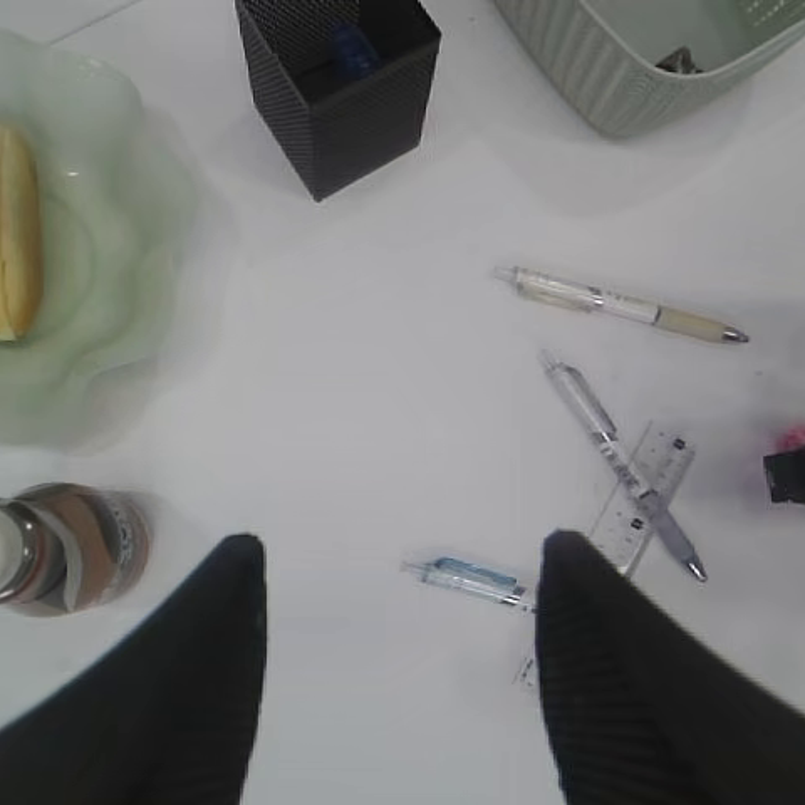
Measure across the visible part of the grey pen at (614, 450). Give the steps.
Physical size: about 14.6 cm
Edge pixels: (548, 350), (701, 580)
Apparent size = sqrt((701 - 548)^2 + (580 - 350)^2) = 276 px
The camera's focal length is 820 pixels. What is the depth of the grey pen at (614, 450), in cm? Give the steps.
Depth = focal length * physical size / apparent size = 820 * 14.6 / 276 = 43.4 cm
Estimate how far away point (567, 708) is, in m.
0.104
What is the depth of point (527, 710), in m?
0.425
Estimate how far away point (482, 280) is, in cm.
46.8
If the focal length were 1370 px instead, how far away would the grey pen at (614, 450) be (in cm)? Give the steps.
Depth = focal length * physical size / apparent size = 1370 * 14.6 / 276 = 72.5 cm
